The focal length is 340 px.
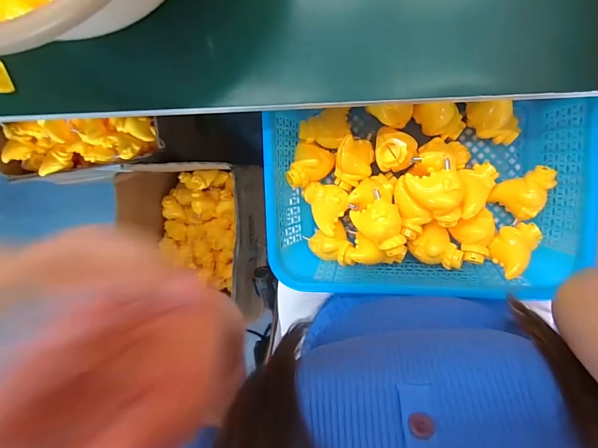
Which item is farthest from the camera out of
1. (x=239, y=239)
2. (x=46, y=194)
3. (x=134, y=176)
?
(x=46, y=194)

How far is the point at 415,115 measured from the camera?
40.3 centimetres

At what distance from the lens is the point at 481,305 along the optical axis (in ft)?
1.14

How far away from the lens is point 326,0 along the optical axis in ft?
1.39

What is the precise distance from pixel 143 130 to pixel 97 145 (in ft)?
0.35

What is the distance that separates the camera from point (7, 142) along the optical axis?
82.3 centimetres

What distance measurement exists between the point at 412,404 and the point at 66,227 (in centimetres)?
179.6

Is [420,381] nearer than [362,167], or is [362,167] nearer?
[420,381]

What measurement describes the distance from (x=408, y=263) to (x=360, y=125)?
0.639 ft

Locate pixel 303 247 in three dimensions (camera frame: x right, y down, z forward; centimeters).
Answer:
(0.8, 3.1, 46.6)

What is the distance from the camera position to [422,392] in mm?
207

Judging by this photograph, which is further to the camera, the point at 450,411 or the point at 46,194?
the point at 46,194

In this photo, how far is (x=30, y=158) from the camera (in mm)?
845

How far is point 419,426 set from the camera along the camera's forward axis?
0.19 m

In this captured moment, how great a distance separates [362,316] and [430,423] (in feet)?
0.59

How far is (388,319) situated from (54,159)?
0.80 m

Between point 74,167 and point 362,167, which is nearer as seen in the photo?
point 362,167

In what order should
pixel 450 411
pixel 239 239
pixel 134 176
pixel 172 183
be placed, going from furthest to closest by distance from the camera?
pixel 172 183 → pixel 134 176 → pixel 239 239 → pixel 450 411

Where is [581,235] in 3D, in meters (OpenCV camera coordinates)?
(0.305, 0.012, 0.346)

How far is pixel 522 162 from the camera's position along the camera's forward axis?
41.1 cm

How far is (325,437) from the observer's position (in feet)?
0.66

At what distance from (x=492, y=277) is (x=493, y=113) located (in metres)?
0.19

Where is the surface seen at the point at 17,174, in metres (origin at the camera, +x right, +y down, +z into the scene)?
(-0.662, -0.120, 0.866)
